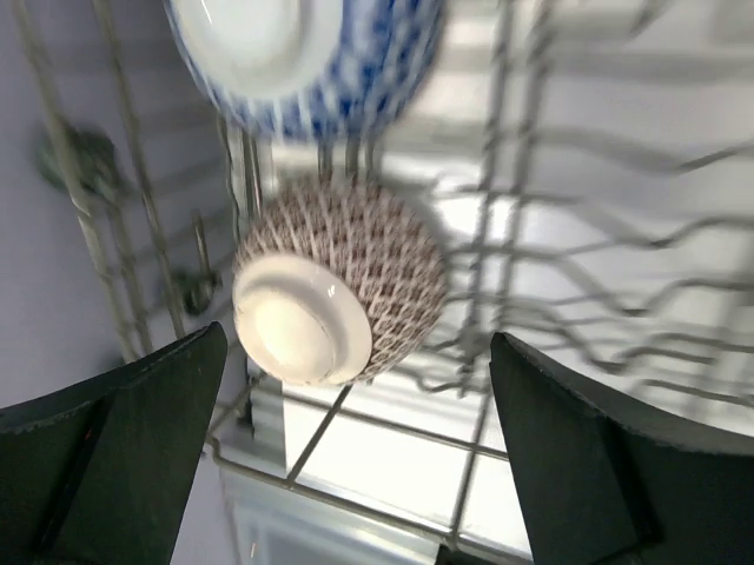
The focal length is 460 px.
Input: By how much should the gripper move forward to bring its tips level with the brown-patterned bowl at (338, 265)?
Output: 2.0 in
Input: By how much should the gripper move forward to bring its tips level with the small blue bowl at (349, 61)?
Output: 3.3 in
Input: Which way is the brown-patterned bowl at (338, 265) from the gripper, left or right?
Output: left
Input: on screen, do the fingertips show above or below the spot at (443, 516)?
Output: above
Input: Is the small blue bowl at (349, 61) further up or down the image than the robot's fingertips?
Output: up
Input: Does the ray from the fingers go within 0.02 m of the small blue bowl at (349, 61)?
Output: no
